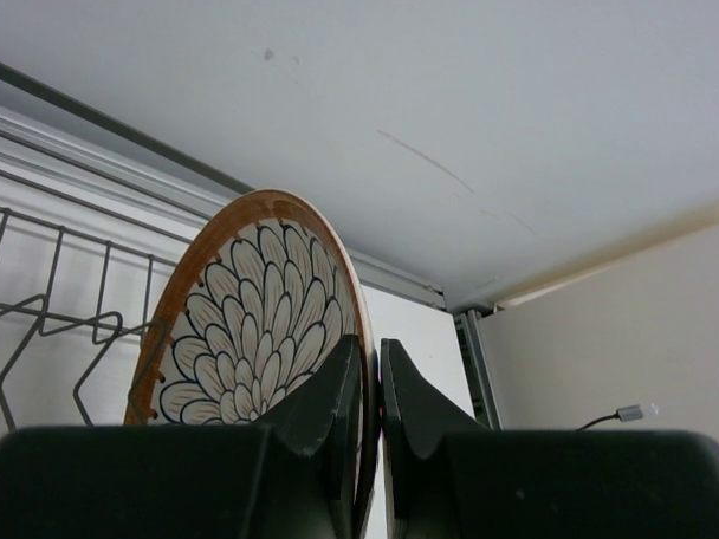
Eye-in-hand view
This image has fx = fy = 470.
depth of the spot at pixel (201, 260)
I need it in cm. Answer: 22.5 cm.
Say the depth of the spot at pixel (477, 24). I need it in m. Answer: 0.360 m.
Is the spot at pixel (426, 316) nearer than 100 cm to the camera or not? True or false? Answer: True.
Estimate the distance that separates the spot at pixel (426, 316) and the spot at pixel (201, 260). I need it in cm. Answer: 47.6 cm.
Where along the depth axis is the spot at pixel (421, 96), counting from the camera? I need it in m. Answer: 0.418 m.
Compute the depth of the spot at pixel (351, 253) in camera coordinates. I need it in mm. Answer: 613 mm.
